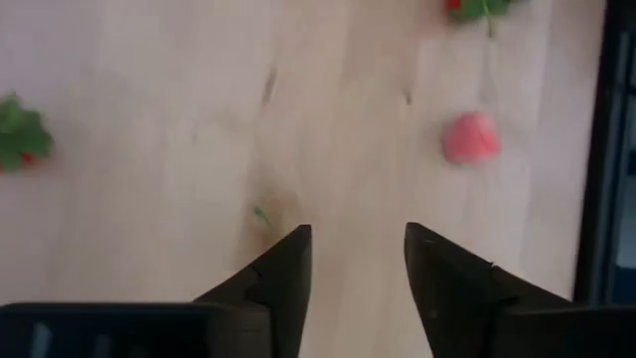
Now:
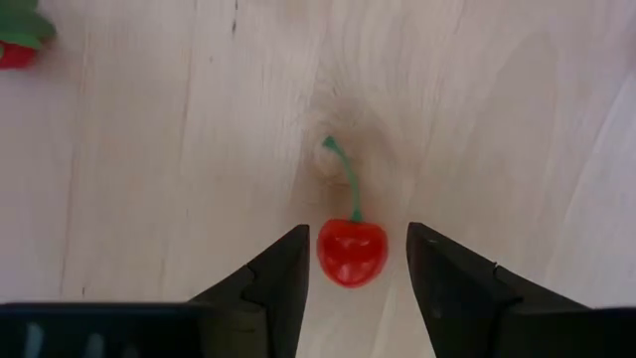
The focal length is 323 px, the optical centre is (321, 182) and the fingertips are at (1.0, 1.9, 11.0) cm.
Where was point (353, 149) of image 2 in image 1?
[273, 215]
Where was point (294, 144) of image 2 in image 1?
[239, 208]
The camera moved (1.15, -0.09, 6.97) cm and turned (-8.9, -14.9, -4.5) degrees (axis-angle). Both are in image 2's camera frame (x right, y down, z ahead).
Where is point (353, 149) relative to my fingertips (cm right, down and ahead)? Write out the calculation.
Same point in image 1: (273, 215)
Lens distortion: small, but the shift is too small to rely on once the turn is undone
Depth by eye ≈ 11.9 cm
Right of the camera = (x - centre x) × depth / focal length = (353 - 321) × 11.9 / 323 = 1.2 cm
Down from the camera = (y - centre y) × depth / focal length = (149 - 182) × 11.9 / 323 = -1.2 cm
Offset = (right, down, depth) - fingertips = (1.2, -1.2, 11.9) - (1.0, 1.9, 11.0) = (0.2, -3.1, 0.9) cm
Between the fingers? no
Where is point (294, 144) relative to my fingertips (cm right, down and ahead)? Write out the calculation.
Same point in image 1: (239, 208)
Lens distortion: small
Without the rotation = (239, 208) rotated by (8.9, 14.9, 4.5) degrees = (325, 154)
Shift in x = 325 - 294 = 31 px
Pixels from centre = 325 - 321 = 4 px
Depth = (focal length × move right - pixels from centre × move ahead) / shift = (323 × 1.15 - 4 × 6.97) / 31 = (371.45 - 27.88) / 31 = 343.57 / 31 = 11.1 cm
Right of the camera = (x - centre x) × depth / focal length = (294 - 321) × 11.1 / 323 = -0.9 cm
Down from the camera = (y - centre y) × depth / focal length = (144 - 182) × 11.1 / 323 = -1.3 cm
Offset = (right, down, depth) - fingertips = (-0.9, -1.3, 11.1) - (1.0, 1.9, 11.0) = (-1.9, -3.2, 0.1) cm
Between the fingers? no
